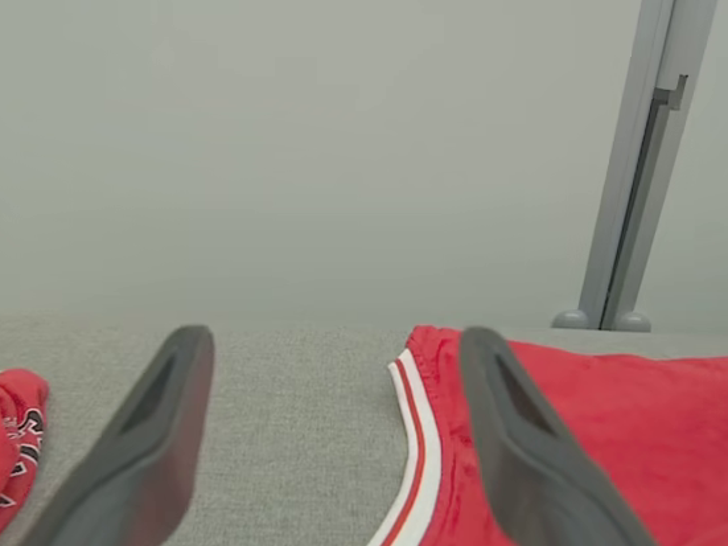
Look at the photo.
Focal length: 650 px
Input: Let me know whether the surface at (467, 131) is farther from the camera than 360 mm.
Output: yes
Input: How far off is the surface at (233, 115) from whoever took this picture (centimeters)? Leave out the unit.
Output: 68.7
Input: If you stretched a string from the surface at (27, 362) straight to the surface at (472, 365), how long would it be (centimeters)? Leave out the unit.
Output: 37.4
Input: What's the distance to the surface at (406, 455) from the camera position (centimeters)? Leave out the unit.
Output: 30.7
